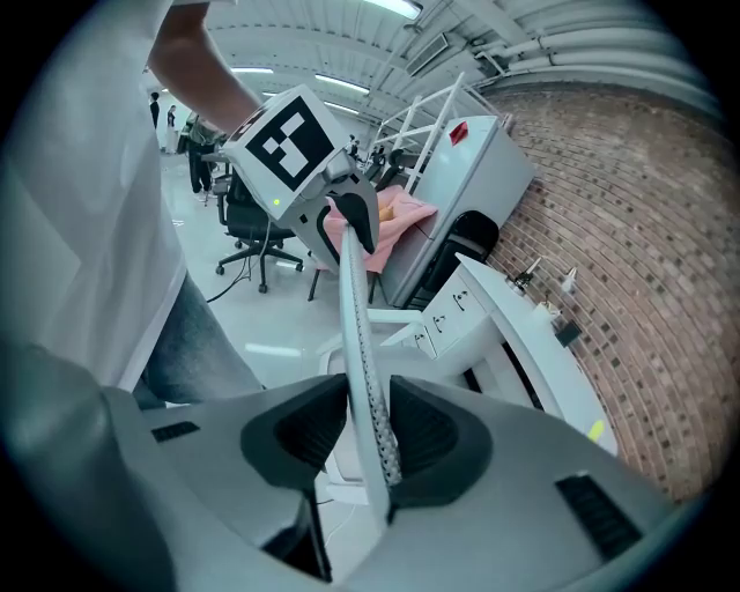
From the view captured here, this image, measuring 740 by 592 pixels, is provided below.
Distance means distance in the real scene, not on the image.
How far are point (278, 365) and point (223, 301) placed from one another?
22.52 inches

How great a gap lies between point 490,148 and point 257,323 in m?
1.683

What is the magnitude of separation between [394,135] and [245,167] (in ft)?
9.026

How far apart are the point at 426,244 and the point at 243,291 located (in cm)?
126.9

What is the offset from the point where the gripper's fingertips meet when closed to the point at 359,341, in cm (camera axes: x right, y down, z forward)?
(-0.1, -1.9, 0.5)

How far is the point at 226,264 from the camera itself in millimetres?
1131

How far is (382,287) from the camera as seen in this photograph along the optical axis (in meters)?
1.583

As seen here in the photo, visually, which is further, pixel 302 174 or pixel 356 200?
pixel 356 200

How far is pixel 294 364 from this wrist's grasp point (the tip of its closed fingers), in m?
0.917

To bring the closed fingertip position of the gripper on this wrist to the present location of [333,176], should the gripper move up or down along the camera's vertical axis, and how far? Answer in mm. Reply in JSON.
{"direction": "up", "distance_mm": 145}

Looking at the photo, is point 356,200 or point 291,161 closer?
point 291,161

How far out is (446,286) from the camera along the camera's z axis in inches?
36.62

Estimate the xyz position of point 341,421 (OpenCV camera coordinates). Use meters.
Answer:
(-0.019, 0.085, 0.097)

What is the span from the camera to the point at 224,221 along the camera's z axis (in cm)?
88.7

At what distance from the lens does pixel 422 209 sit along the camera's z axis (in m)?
1.015

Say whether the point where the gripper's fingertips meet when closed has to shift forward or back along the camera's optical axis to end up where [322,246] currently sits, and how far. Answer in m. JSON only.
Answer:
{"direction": "forward", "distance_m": 0.081}

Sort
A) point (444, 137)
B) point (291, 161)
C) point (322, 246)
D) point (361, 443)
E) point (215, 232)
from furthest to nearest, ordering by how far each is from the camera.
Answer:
point (215, 232) → point (444, 137) → point (322, 246) → point (291, 161) → point (361, 443)

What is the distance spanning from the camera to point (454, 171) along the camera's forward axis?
881mm

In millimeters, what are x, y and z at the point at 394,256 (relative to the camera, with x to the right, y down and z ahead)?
(194, -284, 1423)

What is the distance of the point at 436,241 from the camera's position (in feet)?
3.545

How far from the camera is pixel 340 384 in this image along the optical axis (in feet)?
0.316

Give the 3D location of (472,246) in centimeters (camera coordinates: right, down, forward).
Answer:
(70.0, -30.2, 109.7)

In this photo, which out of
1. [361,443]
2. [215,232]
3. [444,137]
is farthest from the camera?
[215,232]

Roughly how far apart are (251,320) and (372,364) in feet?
3.603

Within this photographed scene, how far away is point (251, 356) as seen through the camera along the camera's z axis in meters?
0.782

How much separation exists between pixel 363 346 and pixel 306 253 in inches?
65.80

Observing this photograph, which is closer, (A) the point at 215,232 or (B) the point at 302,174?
(B) the point at 302,174
